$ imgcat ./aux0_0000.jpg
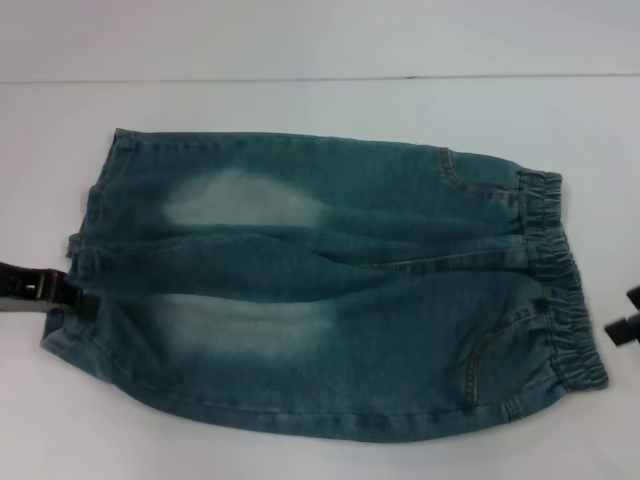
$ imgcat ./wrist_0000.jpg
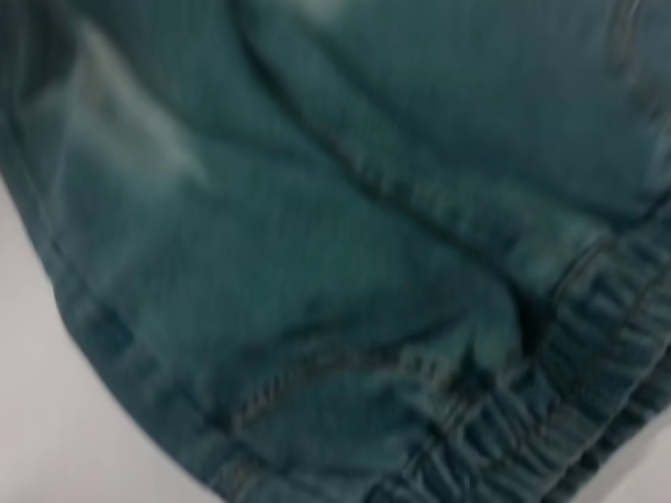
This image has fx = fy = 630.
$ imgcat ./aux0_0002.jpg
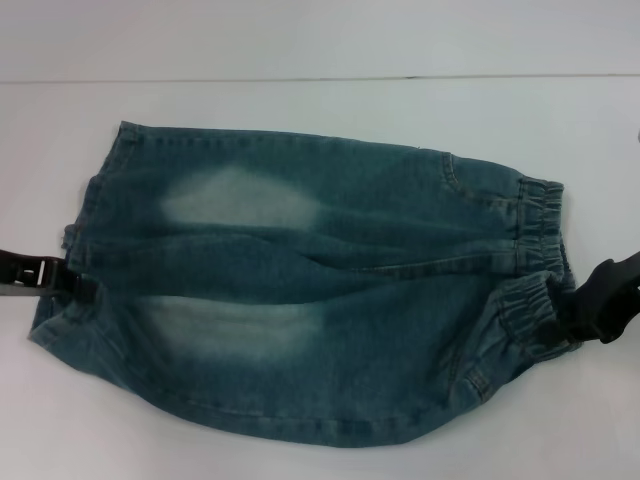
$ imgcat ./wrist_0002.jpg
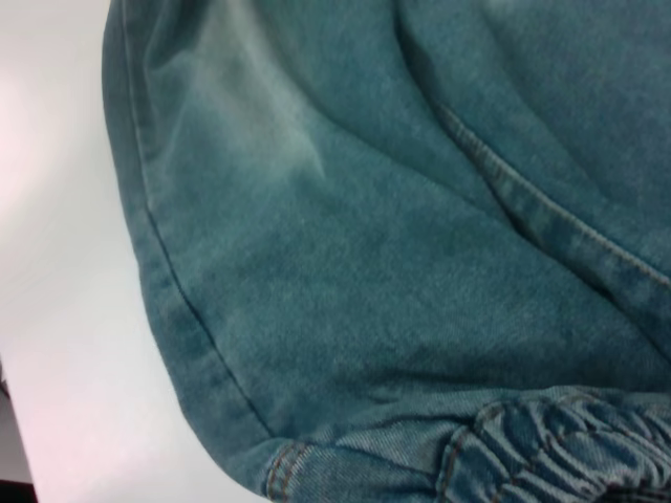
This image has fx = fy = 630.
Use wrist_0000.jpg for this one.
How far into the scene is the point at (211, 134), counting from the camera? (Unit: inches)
roughly 14.1 inches
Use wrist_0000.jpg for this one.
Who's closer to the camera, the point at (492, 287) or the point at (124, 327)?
the point at (492, 287)
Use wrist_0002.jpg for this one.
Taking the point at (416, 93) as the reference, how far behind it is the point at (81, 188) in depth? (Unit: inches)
roughly 3.5 inches
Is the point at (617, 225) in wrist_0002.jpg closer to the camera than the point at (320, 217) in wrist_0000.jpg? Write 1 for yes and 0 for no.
1
